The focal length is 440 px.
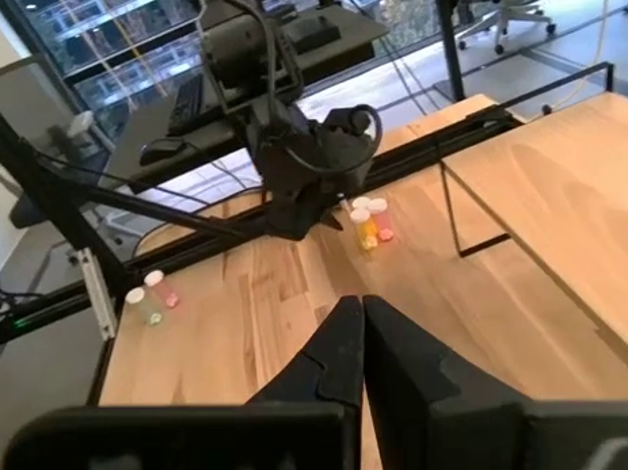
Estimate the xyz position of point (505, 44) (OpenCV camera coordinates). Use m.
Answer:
(1.361, -1.361, 3.089)

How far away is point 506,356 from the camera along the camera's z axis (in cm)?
43.5

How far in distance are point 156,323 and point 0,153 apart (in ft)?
1.043

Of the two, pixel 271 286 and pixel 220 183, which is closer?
pixel 271 286

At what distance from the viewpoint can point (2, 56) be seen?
9.947 feet

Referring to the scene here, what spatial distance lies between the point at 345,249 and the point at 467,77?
2670mm

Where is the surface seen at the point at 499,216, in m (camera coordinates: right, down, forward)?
(0.162, -0.017, 0.381)

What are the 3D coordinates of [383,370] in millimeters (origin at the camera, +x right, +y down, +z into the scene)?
(13, 25, 80)

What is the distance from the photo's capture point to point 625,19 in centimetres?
275.2

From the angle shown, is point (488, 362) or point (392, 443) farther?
point (488, 362)

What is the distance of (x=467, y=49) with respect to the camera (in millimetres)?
3250

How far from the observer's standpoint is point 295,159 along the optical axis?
418 millimetres

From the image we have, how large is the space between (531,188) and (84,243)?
652 millimetres

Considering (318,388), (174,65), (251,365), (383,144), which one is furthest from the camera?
(174,65)

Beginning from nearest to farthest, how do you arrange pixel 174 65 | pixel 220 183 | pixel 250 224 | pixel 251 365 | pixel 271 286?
1. pixel 251 365
2. pixel 271 286
3. pixel 250 224
4. pixel 220 183
5. pixel 174 65

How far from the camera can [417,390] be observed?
62mm

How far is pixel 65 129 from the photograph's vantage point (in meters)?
2.404

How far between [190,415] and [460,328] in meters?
0.484

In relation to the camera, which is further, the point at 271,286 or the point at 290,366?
the point at 271,286

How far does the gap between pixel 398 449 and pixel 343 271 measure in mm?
545

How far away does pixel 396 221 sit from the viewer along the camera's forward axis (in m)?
0.664

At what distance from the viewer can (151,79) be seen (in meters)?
3.428

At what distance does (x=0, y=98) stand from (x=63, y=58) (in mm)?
1166
